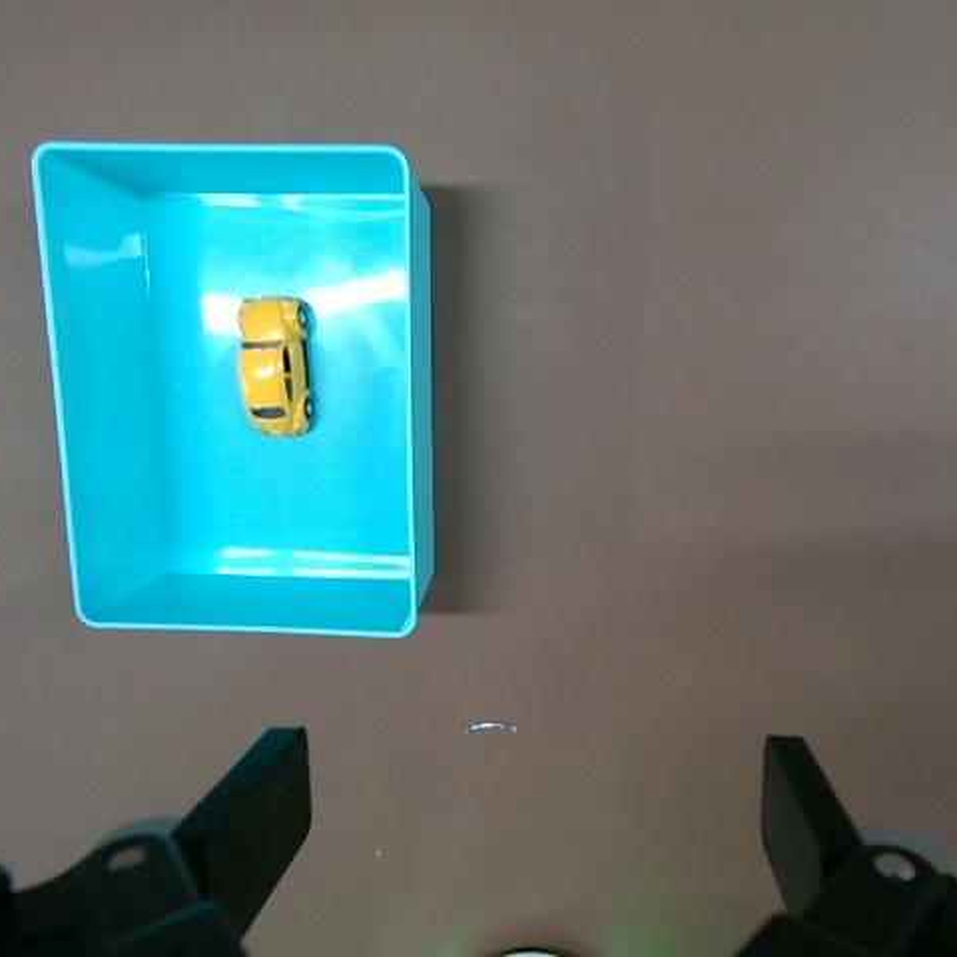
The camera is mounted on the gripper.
Going from the yellow beetle car seen at (272, 319) to the turquoise bin seen at (210, 523), what are the camera-frame left/right, up/down and forward/back distances?
[1] 7.3 centimetres to the right; 15.3 centimetres up; 5.6 centimetres forward
[2] 7.3 centimetres to the left; 15.3 centimetres up; 5.6 centimetres forward
[3] 7.3 centimetres to the right; 15.3 centimetres down; 5.6 centimetres forward
[4] 7.3 centimetres to the left; 15.3 centimetres down; 5.6 centimetres forward
4
Do you think the yellow beetle car is narrow enough for the gripper fingers if they open to 11 centimetres?
[1] Yes
[2] No
1
